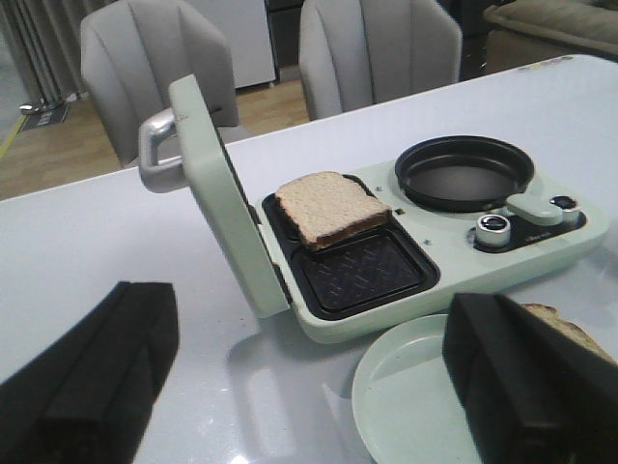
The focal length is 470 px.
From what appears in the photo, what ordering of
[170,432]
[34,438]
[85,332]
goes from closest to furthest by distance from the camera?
1. [34,438]
2. [85,332]
3. [170,432]

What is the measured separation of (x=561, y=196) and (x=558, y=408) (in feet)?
1.64

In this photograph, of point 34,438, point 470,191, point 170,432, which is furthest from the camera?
point 470,191

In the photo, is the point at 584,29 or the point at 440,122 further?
the point at 584,29

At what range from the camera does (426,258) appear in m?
0.48

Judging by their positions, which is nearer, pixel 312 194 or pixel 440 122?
pixel 312 194

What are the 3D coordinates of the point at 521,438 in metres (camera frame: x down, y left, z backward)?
(0.034, -0.032, -0.071)

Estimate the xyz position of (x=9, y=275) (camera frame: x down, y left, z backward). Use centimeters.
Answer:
(9.0, 41.6, -66.1)

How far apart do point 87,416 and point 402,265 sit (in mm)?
442

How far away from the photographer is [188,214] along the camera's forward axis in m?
0.73

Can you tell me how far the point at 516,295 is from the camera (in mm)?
510

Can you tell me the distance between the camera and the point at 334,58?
1383 mm

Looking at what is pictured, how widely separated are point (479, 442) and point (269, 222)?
0.50m

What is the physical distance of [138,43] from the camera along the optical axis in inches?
63.28

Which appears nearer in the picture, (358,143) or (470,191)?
(470,191)

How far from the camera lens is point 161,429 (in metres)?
0.43

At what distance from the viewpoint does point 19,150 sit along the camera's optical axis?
3133mm

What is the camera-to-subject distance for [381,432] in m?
0.40

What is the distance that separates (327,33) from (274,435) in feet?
3.87

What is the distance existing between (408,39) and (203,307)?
3.693ft

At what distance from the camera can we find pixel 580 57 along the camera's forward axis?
1.07 m

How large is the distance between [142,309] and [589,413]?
79 millimetres

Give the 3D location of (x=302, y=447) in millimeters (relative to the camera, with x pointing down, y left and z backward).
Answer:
(200, 6, -403)
